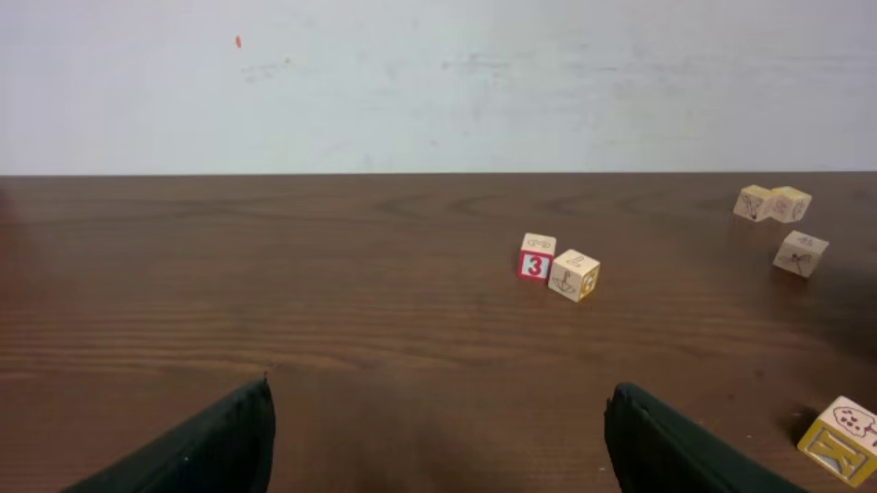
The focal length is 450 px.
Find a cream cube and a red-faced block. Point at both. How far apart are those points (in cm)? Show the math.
Cream cube: at (800, 252), depth ≈ 41.0 cm
Red-faced block: at (539, 256), depth ≈ 39.5 cm
Offset in the image plane ≈ 24.8 cm
Depth offset = 41.0 - 39.5 = 1.5 cm
Total distance = √(offset in the image plane² + depth offset²) = √(24.8² + 1.5²) = 24.8 cm
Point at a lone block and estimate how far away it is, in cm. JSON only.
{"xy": [843, 438], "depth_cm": 24.4}
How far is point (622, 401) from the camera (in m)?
0.088
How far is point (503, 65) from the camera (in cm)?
54.3
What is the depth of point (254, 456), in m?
0.086
